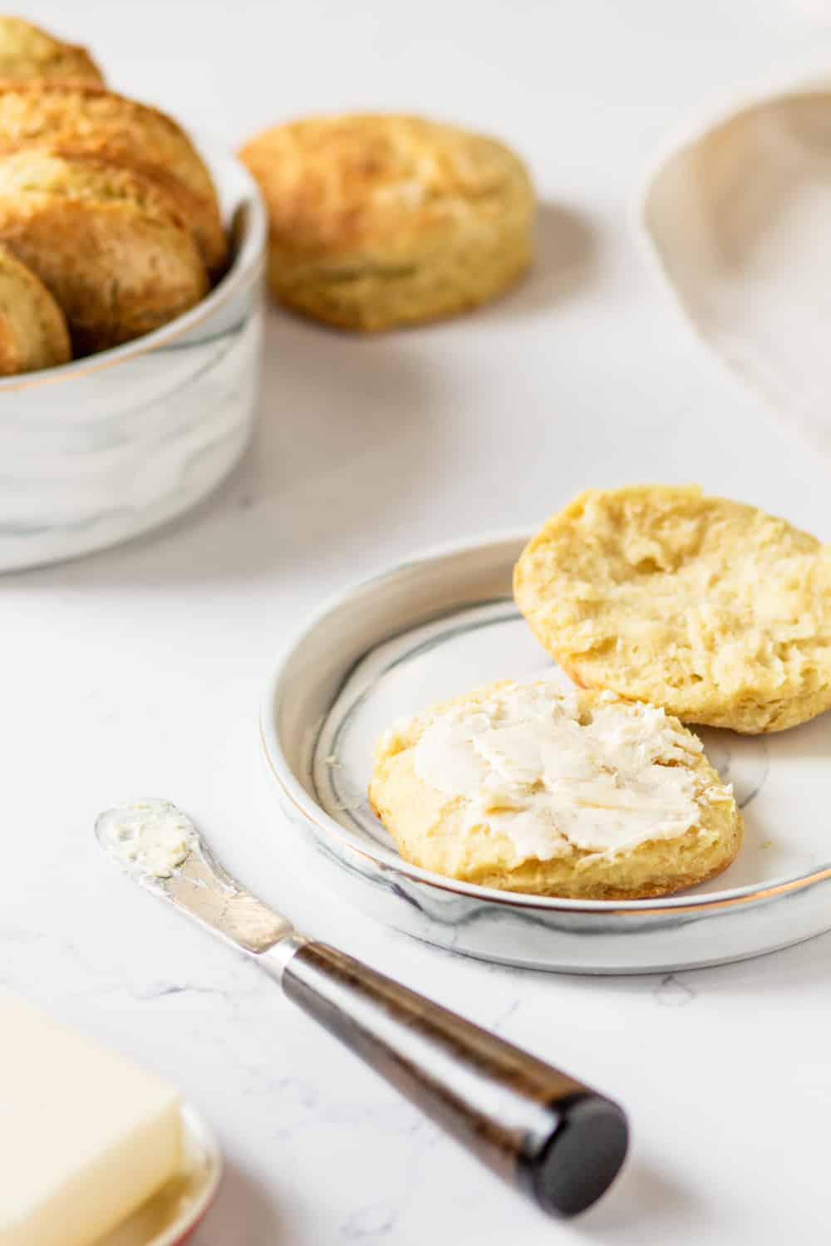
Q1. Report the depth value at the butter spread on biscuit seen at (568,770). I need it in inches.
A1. 17.6

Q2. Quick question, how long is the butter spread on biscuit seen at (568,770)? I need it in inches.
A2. 2.4

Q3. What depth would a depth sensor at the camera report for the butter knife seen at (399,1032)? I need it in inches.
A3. 15.7

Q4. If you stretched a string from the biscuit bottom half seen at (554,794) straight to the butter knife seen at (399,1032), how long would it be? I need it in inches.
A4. 2.6

